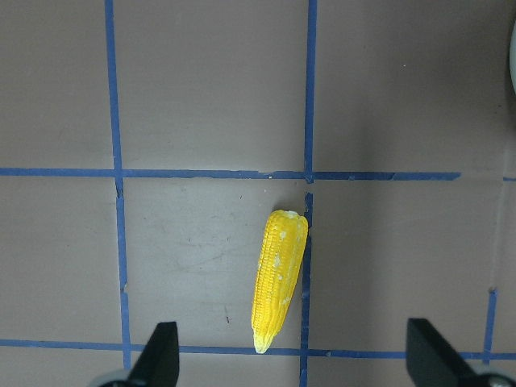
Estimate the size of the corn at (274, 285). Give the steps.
Real span ≈ 18.3 cm
Endpoints: (261, 352), (290, 211)
Apparent span = sqrt((290 - 261)^2 + (352 - 211)^2) = 144 px
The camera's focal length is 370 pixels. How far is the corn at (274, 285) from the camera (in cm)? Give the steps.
Distance = focal length * real span / apparent span = 370 * 18.3 / 144 = 47.0 cm
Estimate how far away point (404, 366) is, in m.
0.50
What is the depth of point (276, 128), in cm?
45.9
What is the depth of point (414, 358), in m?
0.14
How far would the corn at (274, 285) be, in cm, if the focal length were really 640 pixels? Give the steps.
Distance = focal length * real span / apparent span = 640 * 18.3 / 144 = 81.3 cm
